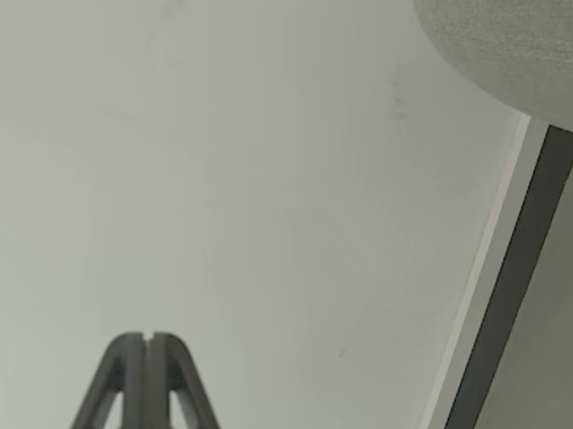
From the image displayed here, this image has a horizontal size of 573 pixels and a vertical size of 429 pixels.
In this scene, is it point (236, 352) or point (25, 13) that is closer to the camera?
point (25, 13)

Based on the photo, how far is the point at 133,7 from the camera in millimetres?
591

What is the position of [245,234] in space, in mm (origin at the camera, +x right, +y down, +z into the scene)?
(-44, 21, 678)

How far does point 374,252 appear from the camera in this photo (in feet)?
2.35

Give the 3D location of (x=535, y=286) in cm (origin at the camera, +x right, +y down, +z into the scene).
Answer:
(28.1, 8.6, 80.0)

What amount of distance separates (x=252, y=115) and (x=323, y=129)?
0.07 m

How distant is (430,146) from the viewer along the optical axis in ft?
2.29

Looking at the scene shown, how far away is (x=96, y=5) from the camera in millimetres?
583

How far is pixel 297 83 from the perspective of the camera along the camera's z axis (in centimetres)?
64.7

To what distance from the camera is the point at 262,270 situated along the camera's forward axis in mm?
694

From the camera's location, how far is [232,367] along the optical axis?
2.356ft

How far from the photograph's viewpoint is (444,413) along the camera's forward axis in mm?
794

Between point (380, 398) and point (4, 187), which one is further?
point (380, 398)

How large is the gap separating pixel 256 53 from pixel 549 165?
0.33 m

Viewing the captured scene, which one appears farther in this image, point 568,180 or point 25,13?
point 568,180

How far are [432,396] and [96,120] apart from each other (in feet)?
1.65

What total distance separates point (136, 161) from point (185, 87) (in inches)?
3.28

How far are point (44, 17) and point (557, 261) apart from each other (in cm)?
59.8

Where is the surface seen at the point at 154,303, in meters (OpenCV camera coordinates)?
(-0.141, 0.094, 0.676)

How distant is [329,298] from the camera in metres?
0.72

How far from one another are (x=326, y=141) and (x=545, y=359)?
1.171 ft
